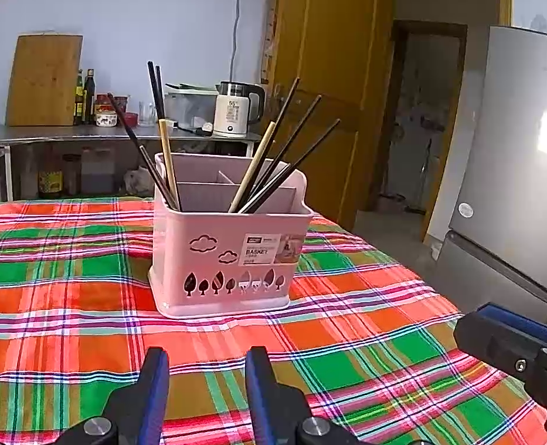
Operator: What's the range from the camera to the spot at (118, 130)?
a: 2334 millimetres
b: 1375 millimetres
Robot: b
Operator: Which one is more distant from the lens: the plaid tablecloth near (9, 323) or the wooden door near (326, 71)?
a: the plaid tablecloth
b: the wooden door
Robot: b
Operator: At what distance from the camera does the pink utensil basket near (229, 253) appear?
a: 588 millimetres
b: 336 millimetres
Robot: b
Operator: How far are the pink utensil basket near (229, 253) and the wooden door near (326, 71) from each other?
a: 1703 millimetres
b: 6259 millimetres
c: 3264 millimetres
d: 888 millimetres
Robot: a
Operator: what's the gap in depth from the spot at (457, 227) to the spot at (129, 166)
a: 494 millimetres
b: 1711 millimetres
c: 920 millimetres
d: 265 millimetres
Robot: a
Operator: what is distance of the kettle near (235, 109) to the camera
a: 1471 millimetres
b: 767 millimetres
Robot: a
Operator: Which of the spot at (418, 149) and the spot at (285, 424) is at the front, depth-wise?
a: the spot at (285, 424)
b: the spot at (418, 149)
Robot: a
